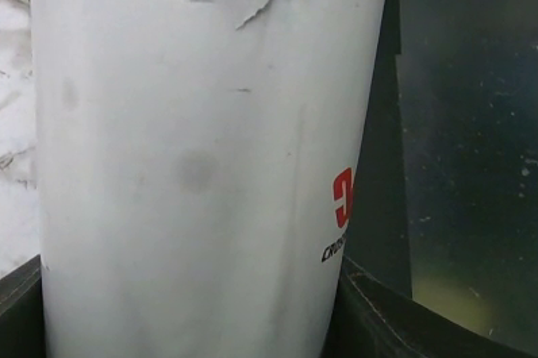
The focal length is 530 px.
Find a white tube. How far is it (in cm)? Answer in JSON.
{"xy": [200, 211], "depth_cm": 7.7}
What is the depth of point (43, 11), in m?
0.078
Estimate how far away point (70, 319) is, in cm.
9.2
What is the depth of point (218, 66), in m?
0.071
